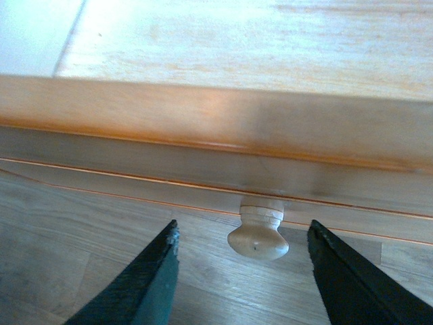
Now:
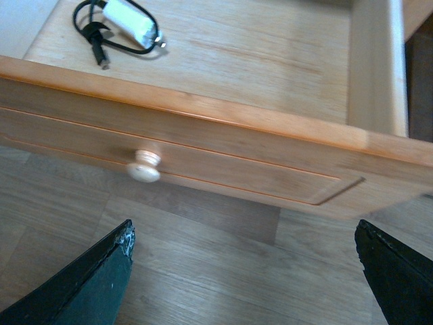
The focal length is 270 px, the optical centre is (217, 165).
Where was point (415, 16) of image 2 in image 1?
out of view
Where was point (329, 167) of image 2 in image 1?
out of view
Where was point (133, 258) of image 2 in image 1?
[208, 286]
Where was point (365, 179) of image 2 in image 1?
out of view
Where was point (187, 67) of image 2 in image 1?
[281, 47]
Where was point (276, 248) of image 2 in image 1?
[385, 268]
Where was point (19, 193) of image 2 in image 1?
[79, 217]
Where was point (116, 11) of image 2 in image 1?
out of view
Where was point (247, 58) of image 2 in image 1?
[375, 17]
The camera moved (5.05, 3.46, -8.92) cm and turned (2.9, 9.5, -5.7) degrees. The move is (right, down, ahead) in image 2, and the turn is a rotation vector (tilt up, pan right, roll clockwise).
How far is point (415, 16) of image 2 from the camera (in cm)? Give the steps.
Same point in image 1: out of view, so can't triangulate
Depth ~ 26.9 cm
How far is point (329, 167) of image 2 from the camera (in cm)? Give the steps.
Same point in image 1: out of view, so can't triangulate
Depth ~ 16.2 cm
